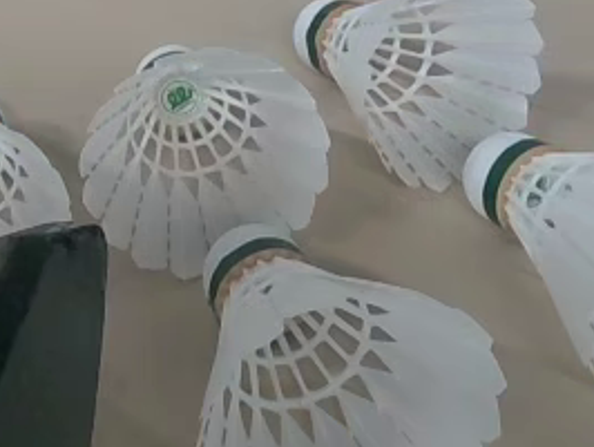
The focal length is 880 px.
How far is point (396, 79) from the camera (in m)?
0.242
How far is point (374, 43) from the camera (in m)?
0.245
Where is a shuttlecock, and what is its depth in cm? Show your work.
Location: (351, 394)
Opposite edges: (206, 395), (495, 412)
Size in pixels = √((495 - 206)² + (412 - 395)²) = 289 px
True size ≈ 5.9 cm
Distance = focal length × true size / size in pixels = 880 × 5.9 / 289 = 18.0 cm
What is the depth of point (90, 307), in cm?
9.3
